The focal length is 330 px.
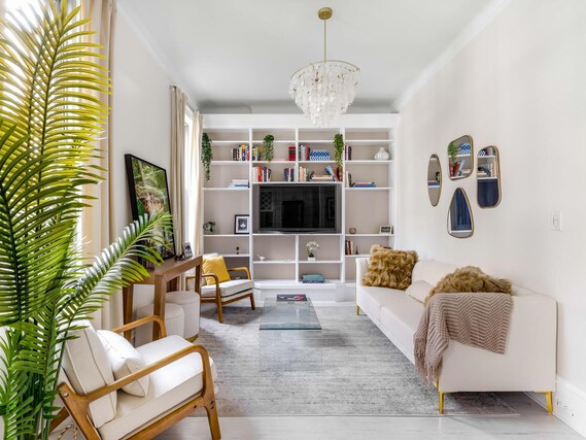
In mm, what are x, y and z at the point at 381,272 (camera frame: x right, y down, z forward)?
(1056, 628, 3940)

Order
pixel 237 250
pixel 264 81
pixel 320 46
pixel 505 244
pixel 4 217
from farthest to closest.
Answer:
pixel 237 250 > pixel 264 81 > pixel 320 46 > pixel 505 244 > pixel 4 217

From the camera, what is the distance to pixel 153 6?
2.69 meters

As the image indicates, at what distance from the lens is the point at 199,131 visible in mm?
4699

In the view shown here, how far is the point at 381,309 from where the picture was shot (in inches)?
127

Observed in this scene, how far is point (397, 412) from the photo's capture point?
2151mm

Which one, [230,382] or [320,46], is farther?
[320,46]

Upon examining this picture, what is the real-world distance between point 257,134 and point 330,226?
185 cm

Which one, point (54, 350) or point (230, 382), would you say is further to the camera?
point (230, 382)

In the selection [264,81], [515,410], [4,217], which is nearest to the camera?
[4,217]

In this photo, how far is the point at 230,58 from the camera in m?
3.60

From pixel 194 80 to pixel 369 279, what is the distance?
334 centimetres

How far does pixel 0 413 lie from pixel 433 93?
4.35 m

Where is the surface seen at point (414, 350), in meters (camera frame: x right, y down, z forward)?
(0.85, 0.91, 2.30)

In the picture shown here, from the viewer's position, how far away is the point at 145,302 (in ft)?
10.5

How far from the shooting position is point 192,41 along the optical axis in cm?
325

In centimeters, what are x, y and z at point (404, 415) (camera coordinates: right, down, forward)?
(71, 126, 212)

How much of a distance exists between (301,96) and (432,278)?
88.8 inches

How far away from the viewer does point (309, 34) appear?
3.12 m

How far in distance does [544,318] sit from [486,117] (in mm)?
1684

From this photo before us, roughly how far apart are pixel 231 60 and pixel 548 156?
10.2 feet

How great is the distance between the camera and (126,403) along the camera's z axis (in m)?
1.55

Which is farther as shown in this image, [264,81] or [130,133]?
[264,81]
